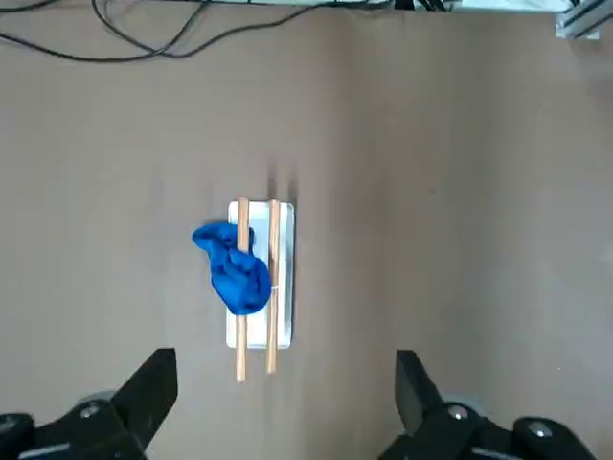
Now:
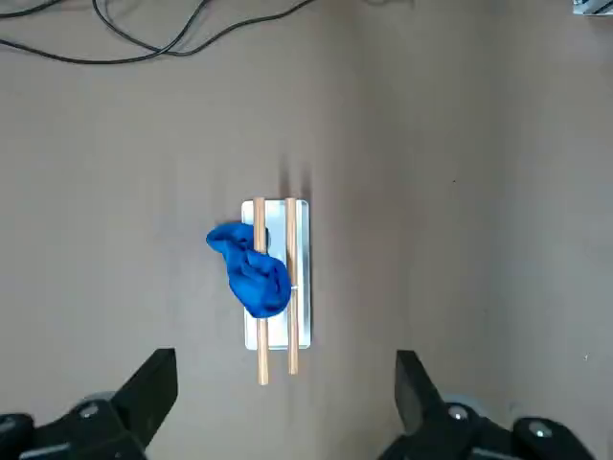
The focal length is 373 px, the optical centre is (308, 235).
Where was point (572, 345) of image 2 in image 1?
[546, 356]
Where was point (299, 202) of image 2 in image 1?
[284, 205]
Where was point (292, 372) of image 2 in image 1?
[270, 371]
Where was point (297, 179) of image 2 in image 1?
[283, 183]
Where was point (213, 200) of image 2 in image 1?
[201, 199]
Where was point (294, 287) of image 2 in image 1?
[275, 286]
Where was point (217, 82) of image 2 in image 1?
[211, 85]
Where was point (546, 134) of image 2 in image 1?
[527, 150]
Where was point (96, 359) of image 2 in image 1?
[77, 351]
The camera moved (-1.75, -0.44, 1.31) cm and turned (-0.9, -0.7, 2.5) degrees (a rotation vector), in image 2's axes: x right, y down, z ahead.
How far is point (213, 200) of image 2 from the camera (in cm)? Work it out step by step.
In image 1: (201, 199)
Lens distortion: small
Corrected for the turn = (201, 199) rotated by (0.9, 0.7, -2.5) degrees = (204, 198)
Shift in x = 204 − 213 = -9 px, too small to triangulate
Depth by eye ≈ 59.1 cm
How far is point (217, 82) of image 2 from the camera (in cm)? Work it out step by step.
In image 1: (211, 85)
Lens distortion: small
Corrected for the turn = (211, 85) rotated by (0.9, 0.7, -2.5) degrees = (209, 83)
Shift in x = 209 − 217 = -8 px, too small to triangulate
Depth by eye ≈ 58.1 cm
